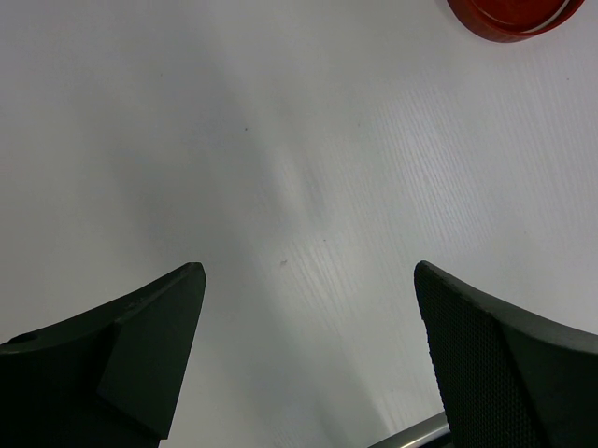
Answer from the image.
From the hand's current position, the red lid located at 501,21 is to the right.
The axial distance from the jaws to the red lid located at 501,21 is 21.5 cm.
